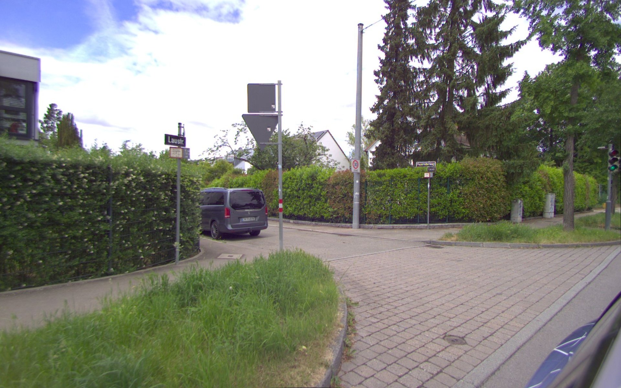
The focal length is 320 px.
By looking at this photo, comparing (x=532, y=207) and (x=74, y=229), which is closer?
(x=74, y=229)

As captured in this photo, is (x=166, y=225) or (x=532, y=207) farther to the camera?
(x=532, y=207)

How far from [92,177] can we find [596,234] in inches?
545

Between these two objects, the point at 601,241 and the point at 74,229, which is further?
the point at 601,241

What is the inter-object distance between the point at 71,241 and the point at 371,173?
12132mm

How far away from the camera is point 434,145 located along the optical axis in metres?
18.1

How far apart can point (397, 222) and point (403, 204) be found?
40.5 inches

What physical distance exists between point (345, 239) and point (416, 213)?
4112 mm

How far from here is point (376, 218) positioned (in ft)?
49.4

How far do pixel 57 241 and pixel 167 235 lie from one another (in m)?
1.83

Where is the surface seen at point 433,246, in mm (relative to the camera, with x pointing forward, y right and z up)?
(10070, 4002, -1686)

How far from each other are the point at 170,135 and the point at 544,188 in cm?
2035

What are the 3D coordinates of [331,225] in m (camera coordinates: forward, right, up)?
(16.09, 1.27, -1.70)

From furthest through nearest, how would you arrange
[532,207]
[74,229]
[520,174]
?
1. [532,207]
2. [520,174]
3. [74,229]

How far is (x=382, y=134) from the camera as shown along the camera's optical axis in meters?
15.9

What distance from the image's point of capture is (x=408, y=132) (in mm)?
16587

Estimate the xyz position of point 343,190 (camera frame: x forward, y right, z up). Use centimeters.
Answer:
(1573, 182, -3)

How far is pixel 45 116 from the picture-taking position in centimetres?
4495

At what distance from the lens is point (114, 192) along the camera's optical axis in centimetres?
516

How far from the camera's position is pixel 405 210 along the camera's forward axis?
559 inches

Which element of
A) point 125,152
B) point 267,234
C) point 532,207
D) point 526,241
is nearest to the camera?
point 125,152

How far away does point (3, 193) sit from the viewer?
4198 mm

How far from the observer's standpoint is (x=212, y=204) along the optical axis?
1232 cm
